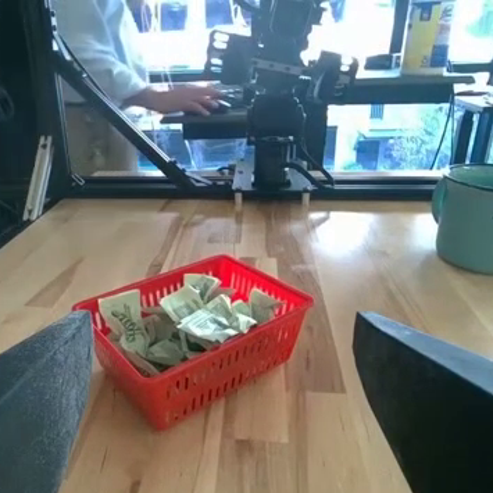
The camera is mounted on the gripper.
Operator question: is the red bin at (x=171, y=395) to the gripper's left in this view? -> Yes
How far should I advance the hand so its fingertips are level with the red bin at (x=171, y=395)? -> Estimated 14.6 cm.
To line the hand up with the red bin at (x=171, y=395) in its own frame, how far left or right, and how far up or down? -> You'd move 2.0 cm left and 13.4 cm down.
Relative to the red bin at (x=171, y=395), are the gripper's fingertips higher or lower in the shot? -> The gripper's fingertips are higher in the shot.
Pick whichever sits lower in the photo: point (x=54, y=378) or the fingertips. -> Point (x=54, y=378) is lower in the photo.
